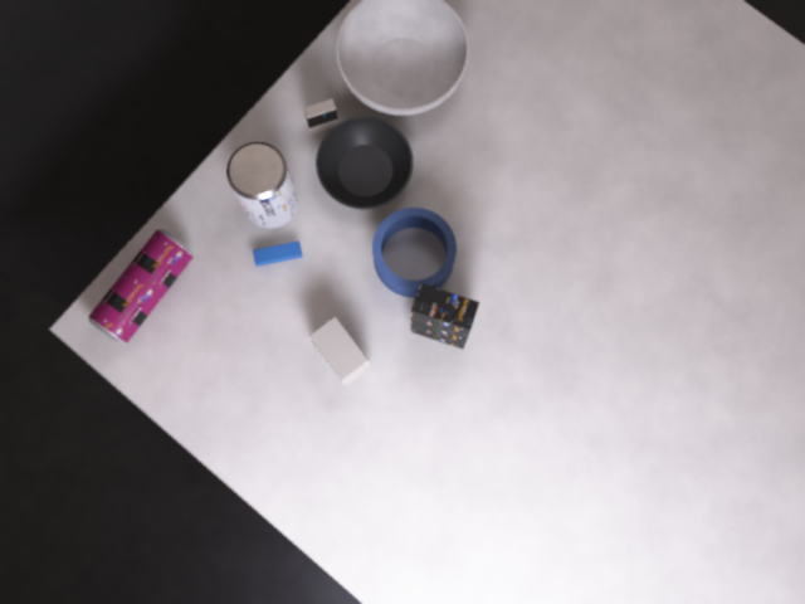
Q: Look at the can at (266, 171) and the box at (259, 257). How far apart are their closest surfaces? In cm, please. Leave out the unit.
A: 2.3
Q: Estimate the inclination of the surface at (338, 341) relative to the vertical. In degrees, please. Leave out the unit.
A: 90
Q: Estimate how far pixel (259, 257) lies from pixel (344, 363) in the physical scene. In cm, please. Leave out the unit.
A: 17.3
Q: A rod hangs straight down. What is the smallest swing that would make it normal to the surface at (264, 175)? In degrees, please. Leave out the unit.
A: 0
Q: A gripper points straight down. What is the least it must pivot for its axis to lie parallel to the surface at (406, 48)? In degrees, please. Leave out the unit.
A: 90
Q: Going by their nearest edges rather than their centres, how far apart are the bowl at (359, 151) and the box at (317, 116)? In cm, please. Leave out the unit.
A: 0.8
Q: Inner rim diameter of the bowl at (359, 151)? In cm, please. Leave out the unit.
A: 11.0
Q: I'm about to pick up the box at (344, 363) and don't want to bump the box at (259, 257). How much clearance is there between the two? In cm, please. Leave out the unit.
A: 9.3
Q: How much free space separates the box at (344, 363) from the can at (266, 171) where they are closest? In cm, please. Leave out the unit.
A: 13.8
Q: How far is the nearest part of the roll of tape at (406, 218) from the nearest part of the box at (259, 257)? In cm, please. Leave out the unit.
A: 8.4
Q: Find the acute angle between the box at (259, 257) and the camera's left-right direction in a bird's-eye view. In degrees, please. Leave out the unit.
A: 12
